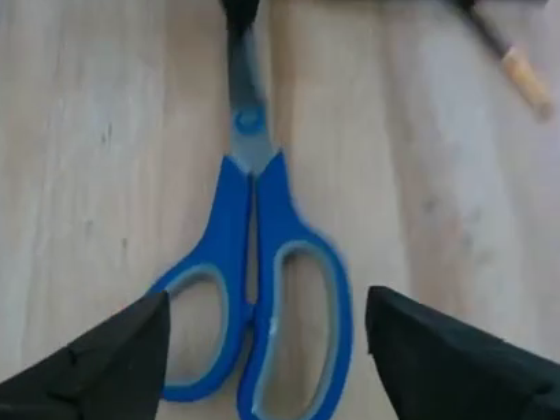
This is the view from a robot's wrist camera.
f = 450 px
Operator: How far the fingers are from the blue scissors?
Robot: 84 millimetres
